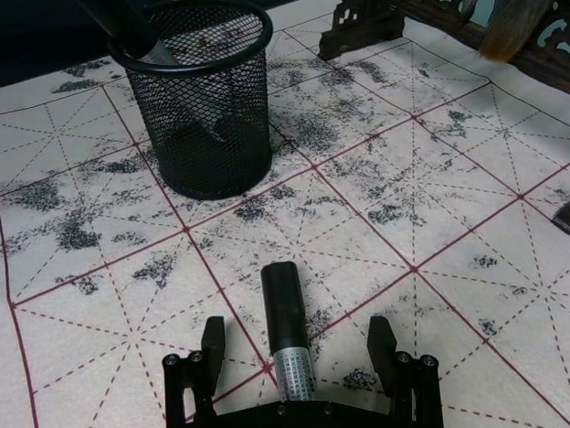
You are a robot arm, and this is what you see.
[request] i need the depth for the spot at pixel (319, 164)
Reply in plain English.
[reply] Approximately 0.263 m.
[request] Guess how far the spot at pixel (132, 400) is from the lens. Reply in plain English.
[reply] The depth is 0.164 m.
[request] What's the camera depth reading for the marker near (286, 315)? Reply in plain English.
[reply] The marker near (286, 315) sits about 0.173 m away.
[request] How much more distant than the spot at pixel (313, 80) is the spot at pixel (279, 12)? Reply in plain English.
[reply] Roughly 0.093 m farther from the camera.
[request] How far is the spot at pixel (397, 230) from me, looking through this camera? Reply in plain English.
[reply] 0.225 m.
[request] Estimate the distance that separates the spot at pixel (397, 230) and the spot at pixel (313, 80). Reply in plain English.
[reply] Roughly 0.176 m in a straight line.
